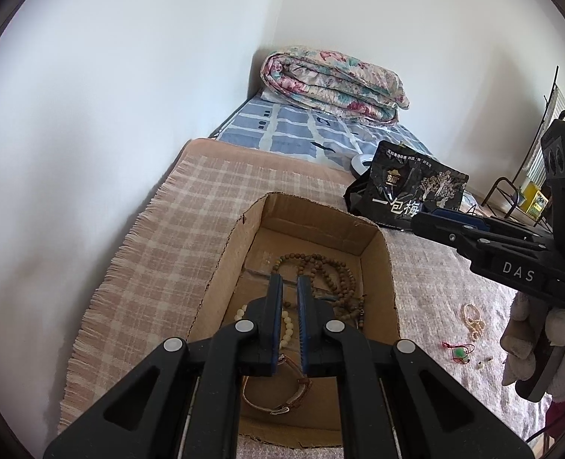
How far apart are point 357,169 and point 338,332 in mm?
523

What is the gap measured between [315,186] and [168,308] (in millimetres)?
345

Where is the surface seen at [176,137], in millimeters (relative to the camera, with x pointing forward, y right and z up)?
(390, -209, 179)

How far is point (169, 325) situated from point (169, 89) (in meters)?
0.355

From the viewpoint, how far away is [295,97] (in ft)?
3.079

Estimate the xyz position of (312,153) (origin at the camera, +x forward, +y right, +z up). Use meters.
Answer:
(0.586, 0.081, 0.201)

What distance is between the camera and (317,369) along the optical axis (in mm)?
65

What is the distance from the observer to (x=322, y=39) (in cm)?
106.1

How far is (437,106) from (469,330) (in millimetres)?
1710

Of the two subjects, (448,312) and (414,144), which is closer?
(448,312)

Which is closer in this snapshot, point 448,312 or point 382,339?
point 382,339

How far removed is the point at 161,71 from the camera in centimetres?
25.2

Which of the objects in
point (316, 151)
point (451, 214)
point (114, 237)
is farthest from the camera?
point (316, 151)

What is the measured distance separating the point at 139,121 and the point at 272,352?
0.331 metres

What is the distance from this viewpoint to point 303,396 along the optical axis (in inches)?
6.31

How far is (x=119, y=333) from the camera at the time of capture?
17.5cm

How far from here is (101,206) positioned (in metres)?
0.219

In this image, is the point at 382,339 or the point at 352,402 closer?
the point at 352,402

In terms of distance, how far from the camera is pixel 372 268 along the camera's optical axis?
27.7 cm

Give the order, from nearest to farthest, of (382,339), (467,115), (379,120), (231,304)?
(382,339) → (231,304) → (379,120) → (467,115)

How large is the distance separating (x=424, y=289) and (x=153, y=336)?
0.372 m

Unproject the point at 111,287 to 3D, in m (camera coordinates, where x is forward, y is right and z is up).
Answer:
(0.204, -0.198, -0.068)

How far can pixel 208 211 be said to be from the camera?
33.6 cm
